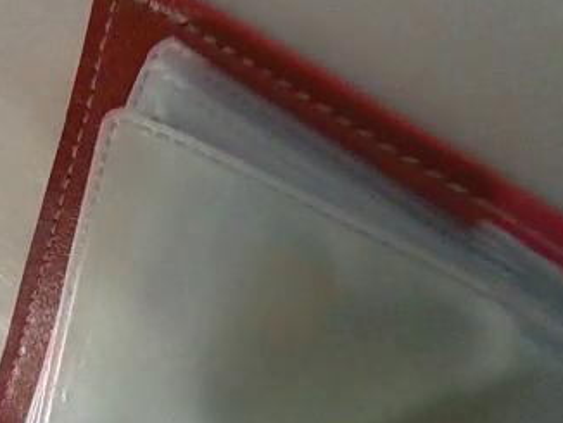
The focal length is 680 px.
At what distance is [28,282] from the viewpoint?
12.2 cm

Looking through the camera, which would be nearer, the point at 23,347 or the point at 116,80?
the point at 116,80

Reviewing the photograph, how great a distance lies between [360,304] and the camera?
81 millimetres

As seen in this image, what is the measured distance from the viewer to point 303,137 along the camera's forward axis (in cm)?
8.5

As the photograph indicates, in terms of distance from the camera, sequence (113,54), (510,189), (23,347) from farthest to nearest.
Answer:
(23,347) → (113,54) → (510,189)

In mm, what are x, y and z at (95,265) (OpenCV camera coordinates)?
(-29, 8, 102)

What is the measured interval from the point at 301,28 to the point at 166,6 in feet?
0.066

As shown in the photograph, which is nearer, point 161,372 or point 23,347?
point 161,372

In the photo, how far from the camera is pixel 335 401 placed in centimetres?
8.6

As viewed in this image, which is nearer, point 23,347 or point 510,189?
point 510,189

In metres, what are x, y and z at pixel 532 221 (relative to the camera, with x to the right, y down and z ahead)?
(0.026, 0.001, 0.076)

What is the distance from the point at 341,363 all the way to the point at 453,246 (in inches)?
0.78

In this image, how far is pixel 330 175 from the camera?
0.082 meters

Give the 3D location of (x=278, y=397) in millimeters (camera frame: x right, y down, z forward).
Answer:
(0, 25, 90)

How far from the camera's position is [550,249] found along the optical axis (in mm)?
75

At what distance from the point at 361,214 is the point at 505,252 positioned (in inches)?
0.62

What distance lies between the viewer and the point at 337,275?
81 mm

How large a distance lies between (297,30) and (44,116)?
0.050 metres

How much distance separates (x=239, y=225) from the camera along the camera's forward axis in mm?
87

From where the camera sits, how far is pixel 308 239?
0.270 feet

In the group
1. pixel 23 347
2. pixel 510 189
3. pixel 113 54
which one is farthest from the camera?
pixel 23 347

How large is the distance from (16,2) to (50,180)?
0.096 feet
